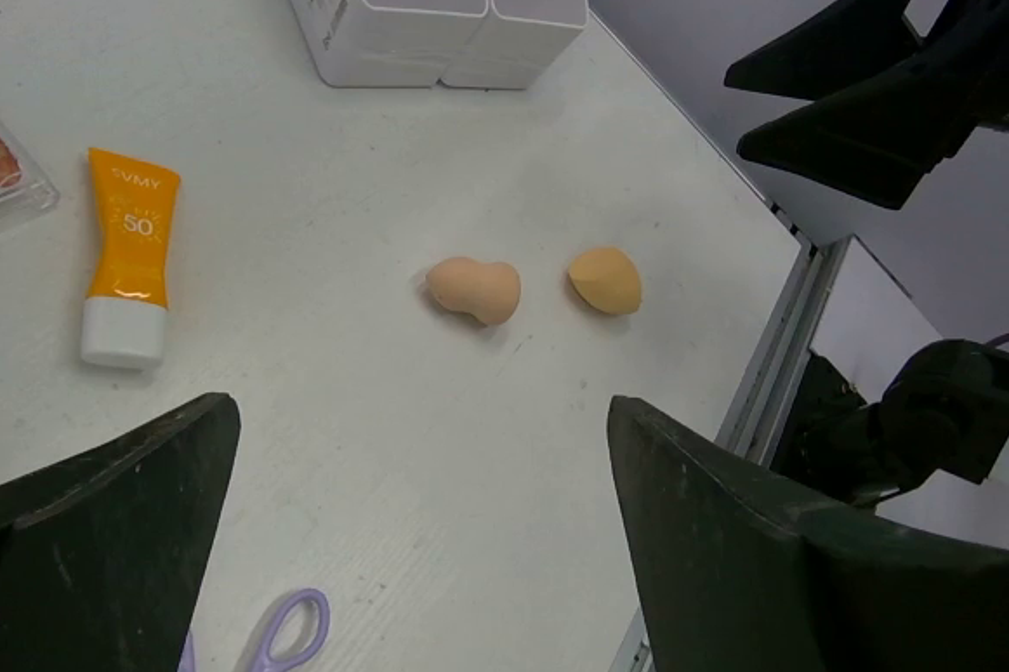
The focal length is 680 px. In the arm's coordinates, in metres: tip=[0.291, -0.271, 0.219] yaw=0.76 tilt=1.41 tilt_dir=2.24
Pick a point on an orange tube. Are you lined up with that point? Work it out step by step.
Orange tube: at (129, 256)
Going straight down, the gripper lands at: (221, 560)
Gap right in the picture: about -0.068 m
Gap up in the picture: about 0.126 m
Picture right, in the arm's axes = (cos(yaw), sin(yaw)) = (cos(0.76), sin(0.76)) = (0.725, 0.689)
Picture up, in the arm's axes = (-sin(yaw), cos(yaw)) = (-0.689, 0.725)
Move = gap right * picture right + gap up * picture up = -0.068 * (0.725, 0.689) + 0.126 * (-0.689, 0.725) = (-0.136, 0.044) m
Goal = tip + move = (0.291, -0.271) + (-0.136, 0.044) = (0.155, -0.227) m
Distance to move = sqrt((-0.136)^2 + 0.044^2) = 0.143 m
Lined up (within 0.02 m)? 0.143 >= 0.02, so no
